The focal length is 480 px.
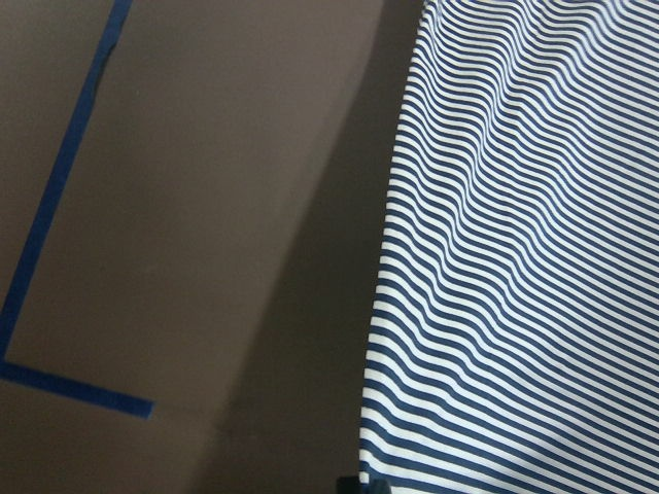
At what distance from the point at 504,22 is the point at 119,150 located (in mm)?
242

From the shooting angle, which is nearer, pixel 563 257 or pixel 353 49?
pixel 563 257

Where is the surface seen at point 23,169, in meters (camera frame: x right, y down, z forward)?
(-0.178, -0.047, 0.277)

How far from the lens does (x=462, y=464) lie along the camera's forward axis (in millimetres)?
213

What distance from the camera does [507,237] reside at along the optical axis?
25.3cm

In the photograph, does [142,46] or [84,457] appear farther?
[142,46]

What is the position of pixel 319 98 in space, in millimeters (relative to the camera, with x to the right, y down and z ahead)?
(-6, -92, 290)

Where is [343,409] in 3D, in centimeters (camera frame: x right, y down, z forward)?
(0.8, 9.1, 27.3)

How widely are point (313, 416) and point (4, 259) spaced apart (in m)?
0.197

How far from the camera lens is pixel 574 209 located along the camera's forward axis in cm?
27.2

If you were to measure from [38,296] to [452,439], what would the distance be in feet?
0.768

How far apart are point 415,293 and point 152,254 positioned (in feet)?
0.503

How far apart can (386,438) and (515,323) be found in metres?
0.098

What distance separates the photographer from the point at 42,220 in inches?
10.82

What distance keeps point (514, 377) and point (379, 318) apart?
0.293 ft

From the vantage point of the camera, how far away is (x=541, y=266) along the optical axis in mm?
258

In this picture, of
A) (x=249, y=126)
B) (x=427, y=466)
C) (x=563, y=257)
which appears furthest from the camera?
(x=249, y=126)

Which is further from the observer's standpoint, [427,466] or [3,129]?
[3,129]

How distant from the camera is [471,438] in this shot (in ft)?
0.721

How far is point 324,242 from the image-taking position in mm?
282

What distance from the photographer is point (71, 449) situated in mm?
264

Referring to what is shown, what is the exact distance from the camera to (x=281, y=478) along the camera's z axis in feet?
0.879

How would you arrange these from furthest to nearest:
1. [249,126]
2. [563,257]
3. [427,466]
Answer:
[249,126], [563,257], [427,466]
